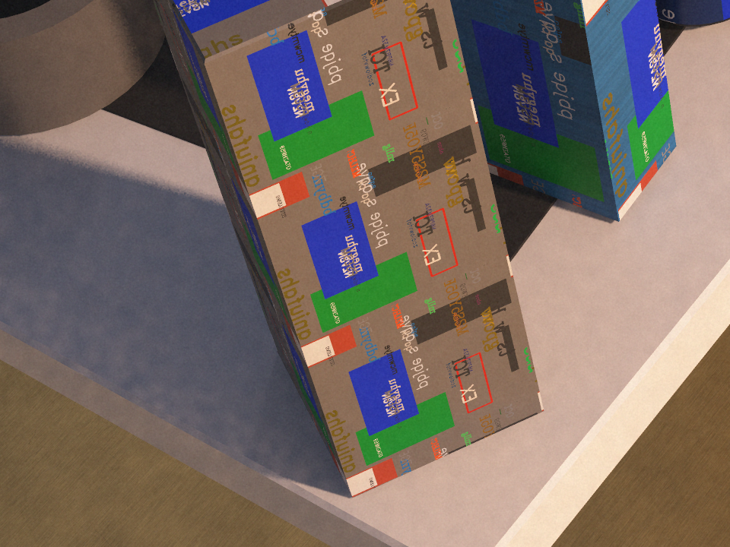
Q1. What depth does the camera see point (x=546, y=184) at (inches)? Digits only.
A1. 33.8

Q2. Give me the range from the camera to point (x=622, y=529). Use inches. Digits only.
A2. 65.4

Q3. Using depth, how far is point (x=642, y=177) from point (x=546, y=184) (inches)? Digits only.
A3. 1.3

Q4. Looking at this photo, what's the depth of point (x=232, y=232) (inches)? Digits only.
A4. 34.8

Q5. What's the camera's distance to point (x=510, y=227) (inches)? Digits only.
A5. 33.7

Q6. Estimate how far from the lens point (x=642, y=177) is. Use inches. Digits only.
A6. 33.5

